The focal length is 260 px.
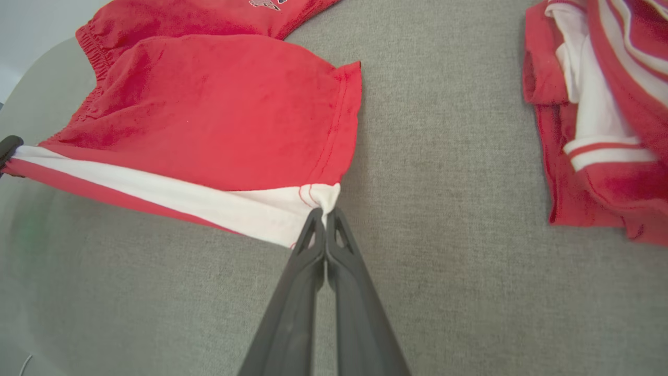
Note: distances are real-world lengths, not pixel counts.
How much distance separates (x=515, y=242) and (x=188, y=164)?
0.736 ft

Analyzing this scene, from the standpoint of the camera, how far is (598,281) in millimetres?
125

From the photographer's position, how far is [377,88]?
0.622ft

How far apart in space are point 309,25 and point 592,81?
0.218 metres

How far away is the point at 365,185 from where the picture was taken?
0.169 meters

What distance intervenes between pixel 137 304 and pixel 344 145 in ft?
0.661

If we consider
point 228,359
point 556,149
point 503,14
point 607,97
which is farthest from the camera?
point 503,14

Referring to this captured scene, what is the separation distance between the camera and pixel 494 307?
0.134 m

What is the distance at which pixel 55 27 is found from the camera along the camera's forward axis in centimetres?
57.7

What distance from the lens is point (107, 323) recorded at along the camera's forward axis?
19.9 cm

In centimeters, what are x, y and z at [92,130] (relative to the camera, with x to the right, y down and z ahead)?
(-22.3, -7.0, 22.7)

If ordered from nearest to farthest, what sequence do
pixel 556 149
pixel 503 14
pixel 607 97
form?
pixel 607 97 < pixel 556 149 < pixel 503 14

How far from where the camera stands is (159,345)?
0.182m

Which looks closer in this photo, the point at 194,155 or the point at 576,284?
the point at 576,284

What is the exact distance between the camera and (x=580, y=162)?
109 millimetres

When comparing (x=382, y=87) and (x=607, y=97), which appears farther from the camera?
(x=382, y=87)

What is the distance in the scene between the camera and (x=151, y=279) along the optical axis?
195 mm

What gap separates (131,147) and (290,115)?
149mm

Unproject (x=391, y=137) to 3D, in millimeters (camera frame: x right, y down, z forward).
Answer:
(40, -48, 175)

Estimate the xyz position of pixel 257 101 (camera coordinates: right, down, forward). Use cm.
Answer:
(-5.8, -8.1, 19.4)

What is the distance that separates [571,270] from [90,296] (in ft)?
1.139

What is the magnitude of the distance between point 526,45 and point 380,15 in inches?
4.67

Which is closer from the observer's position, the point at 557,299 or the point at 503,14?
the point at 557,299
